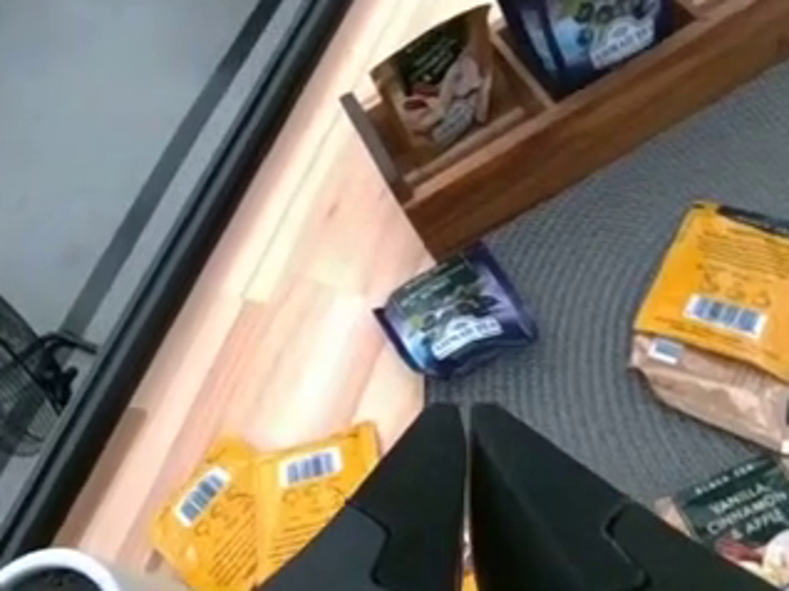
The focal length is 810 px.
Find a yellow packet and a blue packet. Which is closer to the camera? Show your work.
Yellow packet: pixel (740, 311), depth ≈ 32.7 cm
Blue packet: pixel (455, 311), depth ≈ 36.9 cm
Compare the depths: 32.7 < 36.9
Answer: yellow packet
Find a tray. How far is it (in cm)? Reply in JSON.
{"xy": [633, 88], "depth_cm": 36.3}
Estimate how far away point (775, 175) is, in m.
0.363
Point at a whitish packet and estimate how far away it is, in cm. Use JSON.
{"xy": [757, 522], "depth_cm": 29.5}
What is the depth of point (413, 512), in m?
0.073
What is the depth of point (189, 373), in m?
0.434
